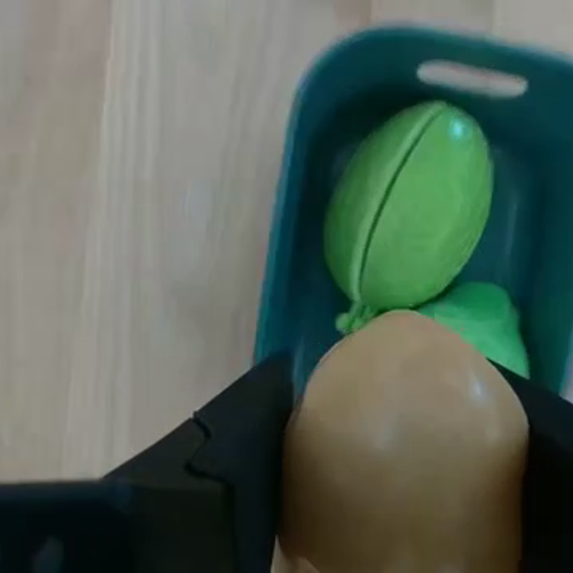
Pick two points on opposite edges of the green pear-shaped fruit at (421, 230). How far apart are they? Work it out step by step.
True size ~ 4.9 cm
Edge pixels: (336, 187), (469, 254)
Size in pixels = sqrt((469 - 336)**2 + (254 - 187)**2) = 149 px
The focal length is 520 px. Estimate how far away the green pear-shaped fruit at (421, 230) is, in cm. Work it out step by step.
Distance from the camera = focal length * true size / size in pixels = 520 * 4.9 / 149 = 17.1 cm
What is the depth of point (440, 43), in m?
0.140
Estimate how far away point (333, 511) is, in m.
0.077
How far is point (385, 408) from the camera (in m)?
0.078
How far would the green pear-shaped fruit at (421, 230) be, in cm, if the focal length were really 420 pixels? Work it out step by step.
Distance from the camera = focal length * true size / size in pixels = 420 * 4.9 / 149 = 13.8 cm
